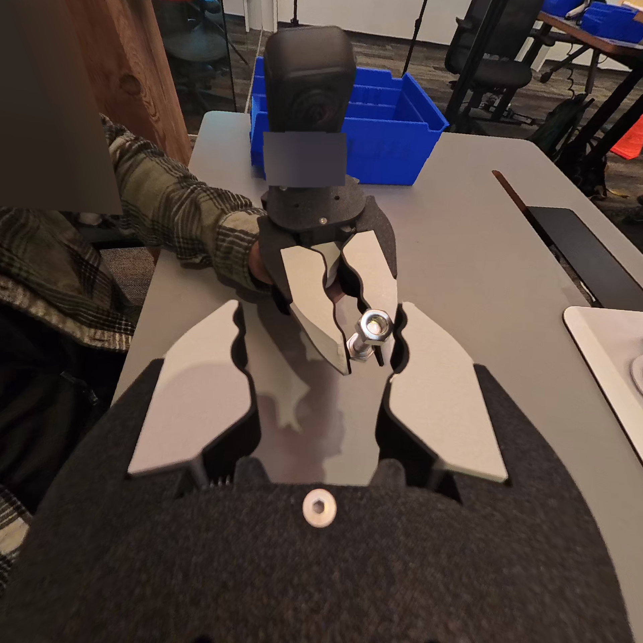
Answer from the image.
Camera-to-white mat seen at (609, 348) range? 336 millimetres
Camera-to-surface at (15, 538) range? 221 millimetres
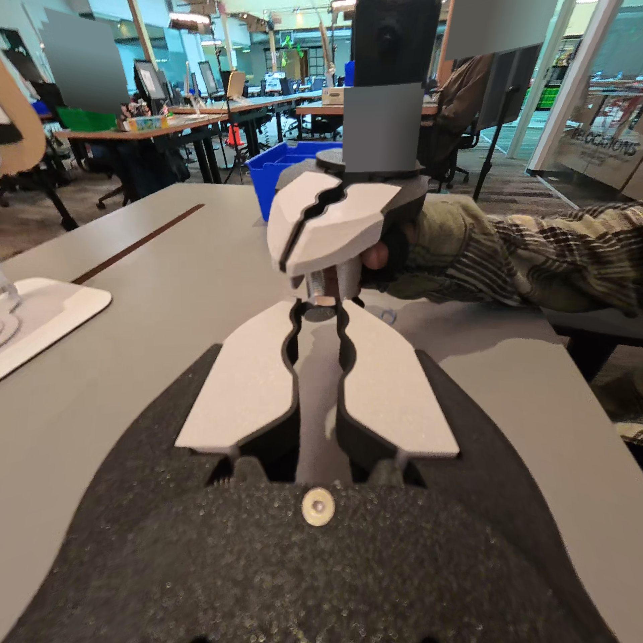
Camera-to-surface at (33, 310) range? 319 millimetres
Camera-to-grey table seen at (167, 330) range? 294 millimetres
